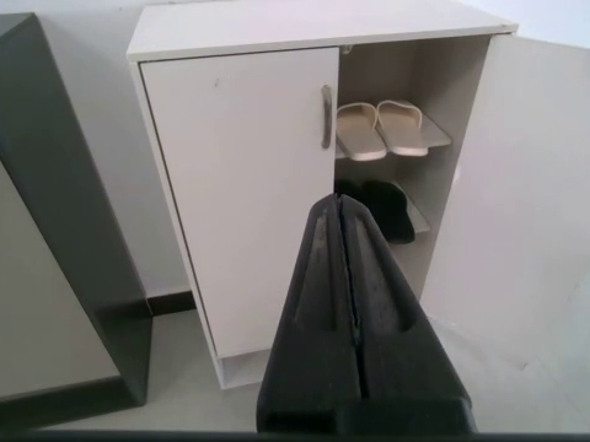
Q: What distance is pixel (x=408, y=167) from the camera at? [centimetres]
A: 96.3 centimeters.
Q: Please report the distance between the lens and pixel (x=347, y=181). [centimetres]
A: 100.2 centimeters.
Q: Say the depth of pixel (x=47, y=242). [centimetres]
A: 61.5 centimeters.
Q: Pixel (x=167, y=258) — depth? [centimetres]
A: 107.7 centimeters.
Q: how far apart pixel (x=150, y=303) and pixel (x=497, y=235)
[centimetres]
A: 89.7 centimeters.
